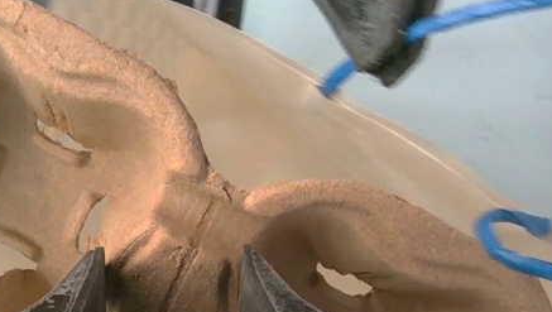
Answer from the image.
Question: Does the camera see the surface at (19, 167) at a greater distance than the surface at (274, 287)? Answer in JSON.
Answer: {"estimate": true}

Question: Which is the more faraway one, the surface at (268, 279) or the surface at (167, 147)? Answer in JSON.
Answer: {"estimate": "surface at (167, 147)"}

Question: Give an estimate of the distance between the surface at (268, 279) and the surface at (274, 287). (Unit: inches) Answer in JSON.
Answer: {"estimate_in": 0.2}

